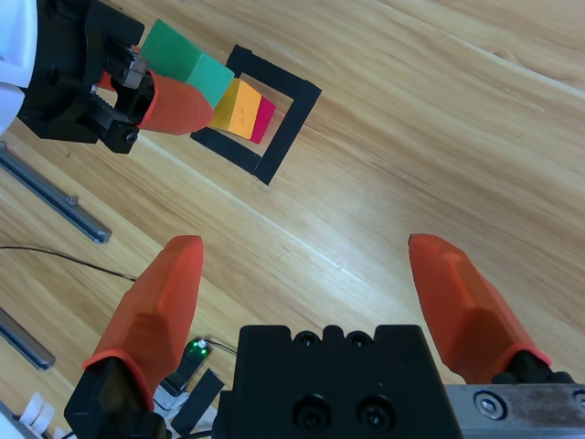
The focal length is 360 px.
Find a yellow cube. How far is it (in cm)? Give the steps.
Location: (236, 110)
Edge pixels: (230, 131), (245, 83)
Size in pixels = √((245 - 230)² + (131 - 83)²) = 50 px
Real size ≈ 3.8 cm
Depth = focal length · real size / size in pixels = 360 · 3.8 / 50 = 27.4 cm
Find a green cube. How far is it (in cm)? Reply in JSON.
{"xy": [174, 57], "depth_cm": 21.1}
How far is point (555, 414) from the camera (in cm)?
7.2
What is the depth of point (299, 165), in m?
0.340
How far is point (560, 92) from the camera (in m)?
0.274
